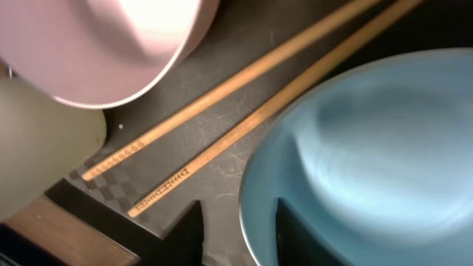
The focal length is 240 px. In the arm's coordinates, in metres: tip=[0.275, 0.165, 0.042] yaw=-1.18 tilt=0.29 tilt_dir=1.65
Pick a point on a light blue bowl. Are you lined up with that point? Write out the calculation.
Light blue bowl: pixel (363, 155)
Where the gripper would land: (258, 163)
Error right in the picture: about 0.054 m
Error up in the picture: about 0.015 m
Picture right, in the arm's axes = (cos(yaw), sin(yaw)) = (cos(-1.18), sin(-1.18)) = (0.381, -0.925)
Picture up, in the arm's axes = (-sin(yaw), cos(yaw)) = (0.925, 0.381)
Move = error right * picture right + error up * picture up = 0.054 * (0.381, -0.925) + 0.015 * (0.925, 0.381) = (0.034, -0.044) m
Goal = tip + move = (0.275, 0.165) + (0.034, -0.044) = (0.309, 0.121) m
Length of the move = sqrt(0.034^2 + (-0.044)^2) = 0.056 m
Lined up (within 0.02 m)? 0.056 >= 0.02, so no
